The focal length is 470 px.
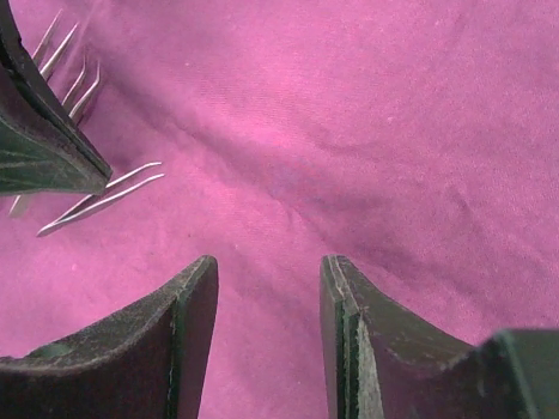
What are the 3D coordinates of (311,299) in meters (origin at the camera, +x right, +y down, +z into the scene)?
(0.016, 0.045, 0.236)

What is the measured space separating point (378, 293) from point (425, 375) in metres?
0.061

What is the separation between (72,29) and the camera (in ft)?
0.974

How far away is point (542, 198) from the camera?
0.200 m

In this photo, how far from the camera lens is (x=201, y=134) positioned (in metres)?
0.261

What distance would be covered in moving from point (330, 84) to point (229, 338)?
5.63 inches

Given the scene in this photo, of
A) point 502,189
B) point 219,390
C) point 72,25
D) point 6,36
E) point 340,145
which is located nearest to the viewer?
point 6,36

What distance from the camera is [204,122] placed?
26.1cm

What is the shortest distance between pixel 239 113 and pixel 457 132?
112 mm

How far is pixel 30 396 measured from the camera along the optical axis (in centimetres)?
4.6

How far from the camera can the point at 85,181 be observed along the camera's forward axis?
240 millimetres

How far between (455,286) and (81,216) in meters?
0.219

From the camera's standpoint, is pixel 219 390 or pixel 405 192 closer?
pixel 405 192

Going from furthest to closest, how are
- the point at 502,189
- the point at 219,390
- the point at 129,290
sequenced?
the point at 129,290, the point at 219,390, the point at 502,189

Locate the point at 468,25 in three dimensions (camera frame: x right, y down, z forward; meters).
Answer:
(0.087, -0.085, 0.214)

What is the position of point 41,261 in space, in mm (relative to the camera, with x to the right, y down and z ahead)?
(-151, 33, 302)

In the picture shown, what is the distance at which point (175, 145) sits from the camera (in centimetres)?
26.9

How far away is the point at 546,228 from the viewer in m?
0.199

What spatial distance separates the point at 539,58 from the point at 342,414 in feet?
0.595

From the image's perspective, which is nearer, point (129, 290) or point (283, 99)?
point (283, 99)

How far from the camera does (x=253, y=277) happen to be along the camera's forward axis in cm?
24.8
